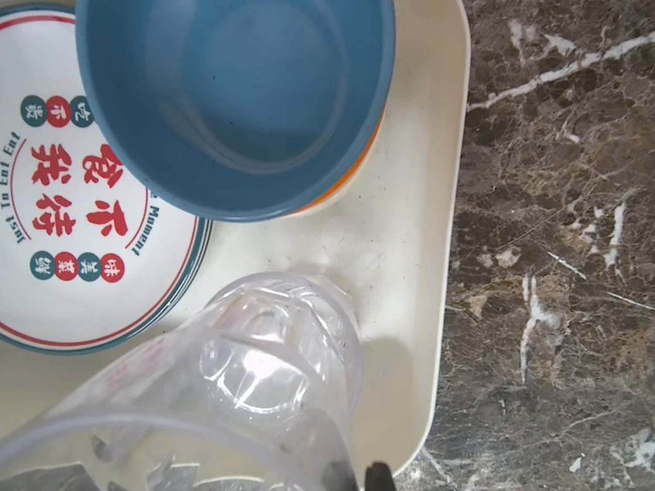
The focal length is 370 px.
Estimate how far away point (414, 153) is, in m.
0.246
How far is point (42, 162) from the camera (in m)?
0.245
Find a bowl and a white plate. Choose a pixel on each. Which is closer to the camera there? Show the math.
Bowl: at (237, 45), depth ≈ 16.4 cm
White plate: at (54, 249), depth ≈ 25.0 cm
Depths: 16.4 < 25.0
Answer: bowl
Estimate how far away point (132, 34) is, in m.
0.145
